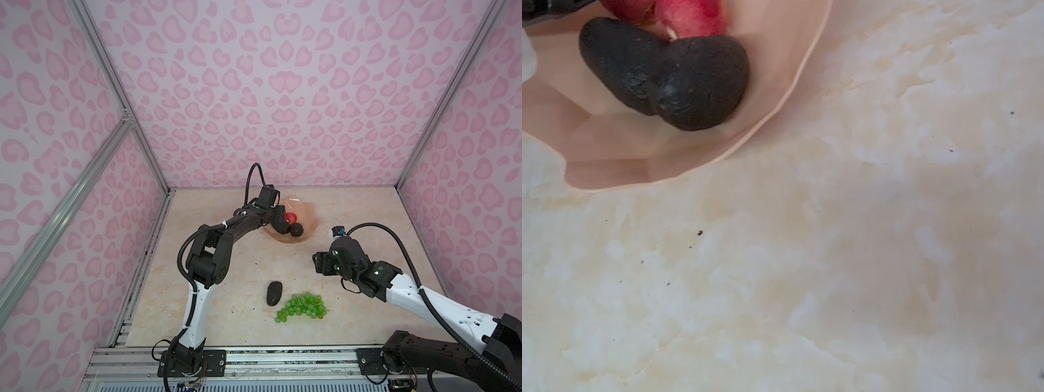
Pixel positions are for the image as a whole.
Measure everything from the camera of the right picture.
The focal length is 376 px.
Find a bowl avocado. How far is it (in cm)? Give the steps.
Position in the image: (623, 62)
Edges: (609, 90), (638, 27)
Apparent size = sqrt((638 - 609)^2 + (90 - 27)^2) = 69 px
True size ≈ 4.8 cm
Distance = focal length * true size / apparent size = 376 * 4.8 / 69 = 26.2 cm
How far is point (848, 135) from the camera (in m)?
0.263
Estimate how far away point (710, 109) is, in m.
0.242
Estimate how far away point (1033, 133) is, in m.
0.231
